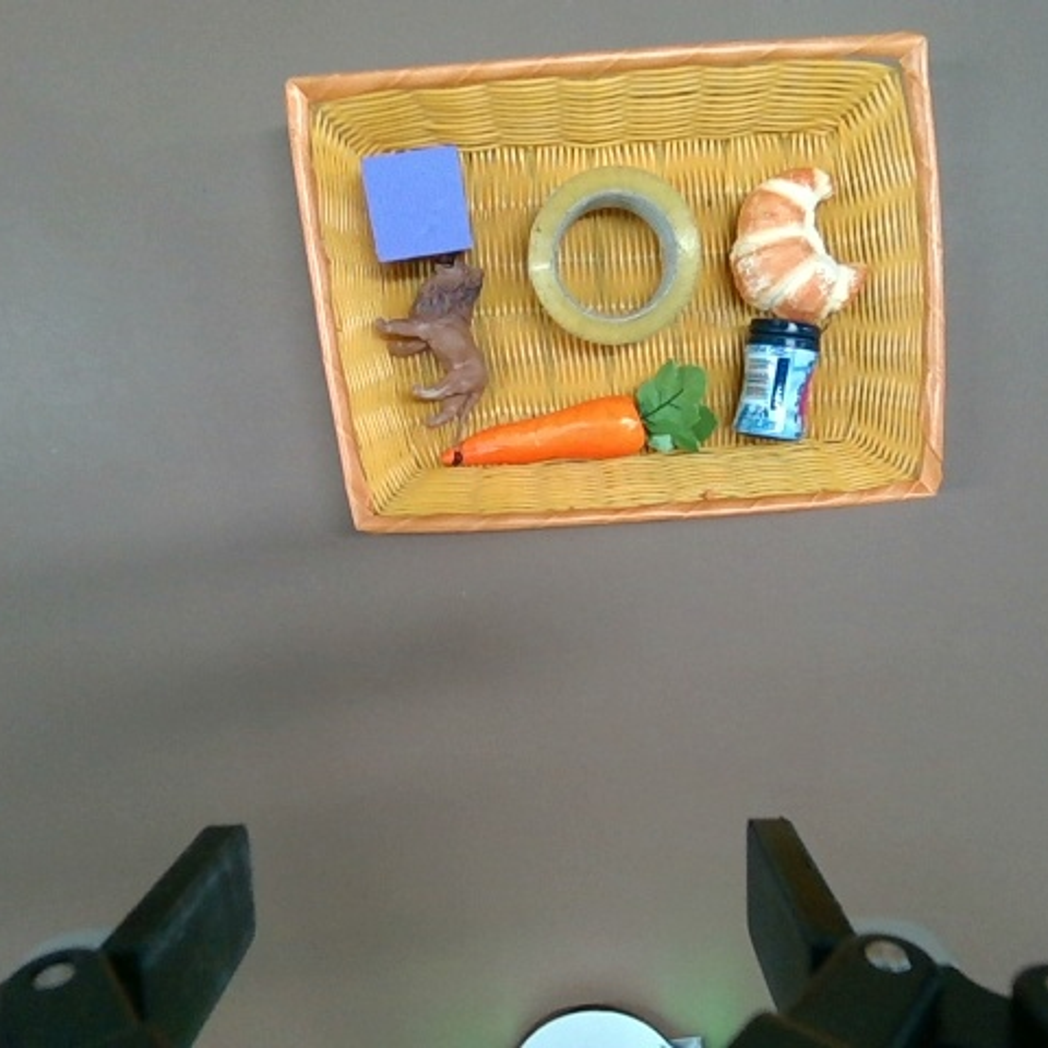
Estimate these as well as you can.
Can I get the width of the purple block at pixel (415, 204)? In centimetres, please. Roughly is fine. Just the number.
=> 6
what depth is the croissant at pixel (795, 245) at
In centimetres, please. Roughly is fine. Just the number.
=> 54
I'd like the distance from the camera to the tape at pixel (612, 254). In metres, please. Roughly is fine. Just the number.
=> 0.58
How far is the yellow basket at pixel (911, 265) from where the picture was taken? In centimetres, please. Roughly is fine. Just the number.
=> 54
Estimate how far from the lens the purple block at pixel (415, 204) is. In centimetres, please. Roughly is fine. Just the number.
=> 51
